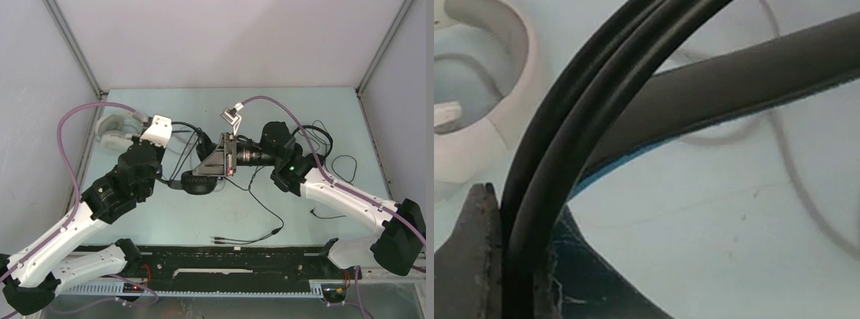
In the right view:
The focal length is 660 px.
Looking at this photo, is the headband at (857, 45) farther from the camera than pixel (633, 177)? No.
How far does pixel (503, 40) lie from the point of view of this shot? 53.7 centimeters.
distance from pixel (825, 212) to the headband at (857, 45)? 35.4 centimeters.
How far away from the viewer does pixel (628, 191) sit? 48.7 centimeters.
How far into the scene is pixel (642, 208), counting from the camera? 48.1 centimeters.
Which is closest to the camera between pixel (825, 212) and pixel (633, 48)? Pixel (633, 48).
